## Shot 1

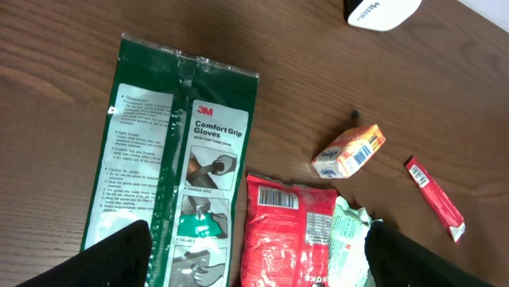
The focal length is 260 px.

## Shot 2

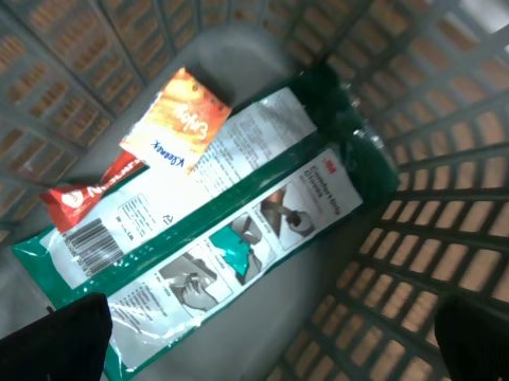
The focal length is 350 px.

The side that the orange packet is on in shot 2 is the left.
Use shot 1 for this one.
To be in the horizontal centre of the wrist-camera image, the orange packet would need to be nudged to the left.
